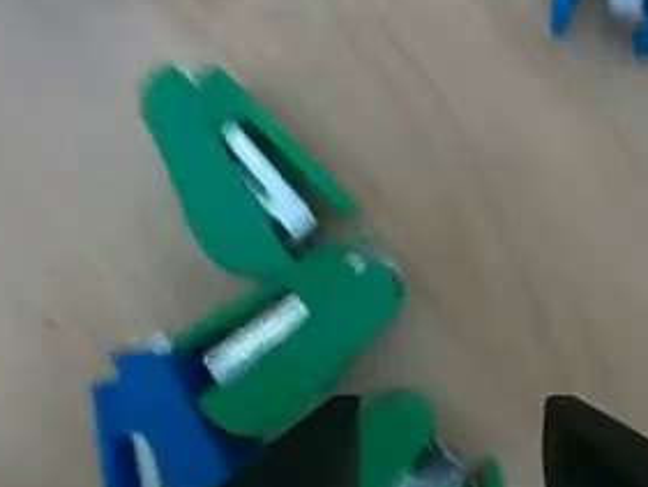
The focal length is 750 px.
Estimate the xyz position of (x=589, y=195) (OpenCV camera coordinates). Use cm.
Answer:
(4.7, -0.9, 13.0)

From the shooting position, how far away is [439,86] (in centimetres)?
13.5

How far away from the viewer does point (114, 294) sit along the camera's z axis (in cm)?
14.7

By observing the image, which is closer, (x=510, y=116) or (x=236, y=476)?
(x=236, y=476)

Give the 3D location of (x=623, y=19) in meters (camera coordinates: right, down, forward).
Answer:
(0.048, -0.036, 0.119)

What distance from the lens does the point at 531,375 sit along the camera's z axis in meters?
0.13

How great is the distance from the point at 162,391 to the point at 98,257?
35 mm

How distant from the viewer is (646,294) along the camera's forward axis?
0.13 metres

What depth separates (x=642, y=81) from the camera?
0.13m

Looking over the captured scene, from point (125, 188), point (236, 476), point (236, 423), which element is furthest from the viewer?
point (125, 188)

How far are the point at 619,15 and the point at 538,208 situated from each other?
0.03 metres

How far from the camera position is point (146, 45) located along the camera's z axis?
5.74 inches

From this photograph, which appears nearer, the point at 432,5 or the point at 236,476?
the point at 236,476

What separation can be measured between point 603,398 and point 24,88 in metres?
0.12

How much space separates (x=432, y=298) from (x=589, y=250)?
0.096ft

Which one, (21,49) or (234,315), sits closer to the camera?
(234,315)

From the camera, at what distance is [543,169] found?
0.13m

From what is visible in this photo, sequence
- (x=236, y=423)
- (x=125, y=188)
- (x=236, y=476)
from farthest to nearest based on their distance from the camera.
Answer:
(x=125, y=188)
(x=236, y=423)
(x=236, y=476)

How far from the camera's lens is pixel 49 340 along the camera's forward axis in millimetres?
150

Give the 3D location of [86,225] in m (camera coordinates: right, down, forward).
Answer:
(-0.045, -0.003, 0.148)

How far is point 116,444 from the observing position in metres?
0.13

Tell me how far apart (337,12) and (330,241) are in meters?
0.04

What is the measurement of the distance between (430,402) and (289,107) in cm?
6.0
